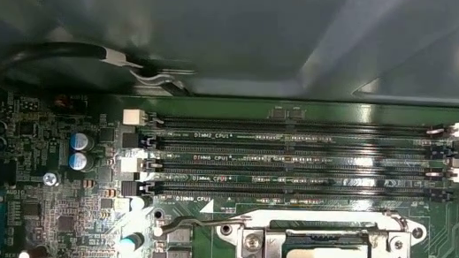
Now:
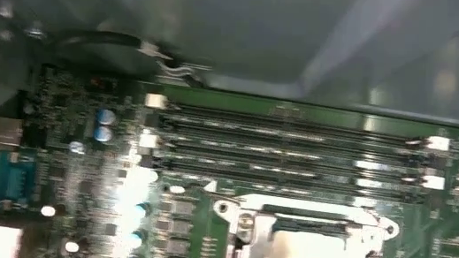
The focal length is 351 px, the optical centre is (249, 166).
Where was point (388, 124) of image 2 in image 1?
[404, 113]
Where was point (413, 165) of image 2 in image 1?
[437, 157]
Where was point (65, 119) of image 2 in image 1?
[35, 149]
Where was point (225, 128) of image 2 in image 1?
[218, 139]
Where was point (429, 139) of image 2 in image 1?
[454, 126]
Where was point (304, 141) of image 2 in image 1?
[311, 144]
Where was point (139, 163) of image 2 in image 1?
[123, 191]
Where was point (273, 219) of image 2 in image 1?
[284, 237]
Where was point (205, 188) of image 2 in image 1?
[203, 210]
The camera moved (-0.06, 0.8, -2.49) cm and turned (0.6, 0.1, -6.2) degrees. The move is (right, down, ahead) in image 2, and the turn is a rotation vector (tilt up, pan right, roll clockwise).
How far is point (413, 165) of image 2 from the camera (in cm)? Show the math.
Match in image 1: (437, 157)
Lens distortion: small
With the camera's turn undone = (437, 157) rotated by (-0.6, -0.1, 6.2) degrees = (436, 181)
Disparity in x = 436 − 413 = 23 px
Pixels from centre = 436 − 249 = 187 px
Depth = (focal length × move right − pixels from centre × move ahead) / disparity = (351 × (-0.06) − 187 × (-2.49)) / 23 = (-21.06 − (-465.63)) / 23 = 444.57 / 23 = 19.3 cm
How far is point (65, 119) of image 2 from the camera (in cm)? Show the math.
Match in image 1: (35, 149)
Lens distortion: small
With the camera's turn undone = (35, 149) rotated by (-0.6, -0.1, 6.2) degrees = (37, 130)
Disparity in x = 37 − 65 = -28 px
Pixels from centre = 37 − 249 = -212 px
Depth = (focal length × move right − pixels from centre × move ahead) / disparity = (351 × (-0.06) − (-212) × (-2.49)) / (-28) = (-21.06 − 527.88) / (-28) = -548.94 / (-28) = 19.6 cm
